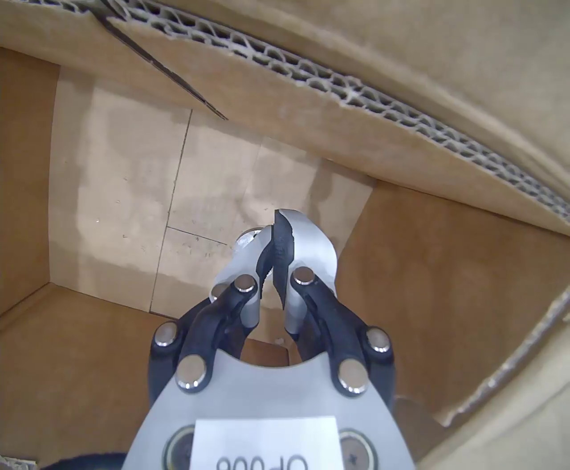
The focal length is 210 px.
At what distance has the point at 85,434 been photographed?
0.419 ft

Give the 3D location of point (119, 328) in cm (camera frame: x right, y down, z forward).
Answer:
(-15.8, 10.2, 21.1)

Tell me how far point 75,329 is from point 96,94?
211 mm

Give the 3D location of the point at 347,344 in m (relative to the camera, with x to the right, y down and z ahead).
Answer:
(0.022, 0.036, 0.065)

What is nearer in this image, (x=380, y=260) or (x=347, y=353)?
(x=347, y=353)

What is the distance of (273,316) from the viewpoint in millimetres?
247

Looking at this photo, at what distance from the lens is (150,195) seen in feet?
0.645

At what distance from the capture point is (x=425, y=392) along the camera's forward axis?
0.308 ft

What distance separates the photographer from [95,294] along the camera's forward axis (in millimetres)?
231

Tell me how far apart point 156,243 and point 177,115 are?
0.120 meters

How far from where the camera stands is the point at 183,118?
6.85 inches

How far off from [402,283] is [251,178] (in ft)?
0.469

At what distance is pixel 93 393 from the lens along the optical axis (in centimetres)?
15.2

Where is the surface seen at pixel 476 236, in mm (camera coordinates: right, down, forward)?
(96, 4, 96)

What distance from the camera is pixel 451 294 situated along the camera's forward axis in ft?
0.325

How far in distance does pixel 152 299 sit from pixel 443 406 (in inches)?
10.12

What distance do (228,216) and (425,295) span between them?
0.533 feet

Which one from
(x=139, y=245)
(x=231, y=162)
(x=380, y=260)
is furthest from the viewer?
(x=139, y=245)

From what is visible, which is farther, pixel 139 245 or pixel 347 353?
pixel 139 245

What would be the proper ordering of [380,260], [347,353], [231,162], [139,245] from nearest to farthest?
[347,353] → [380,260] → [231,162] → [139,245]

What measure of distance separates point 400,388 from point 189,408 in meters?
0.113

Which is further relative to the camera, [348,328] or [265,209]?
[265,209]

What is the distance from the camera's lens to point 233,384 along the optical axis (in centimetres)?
5.7
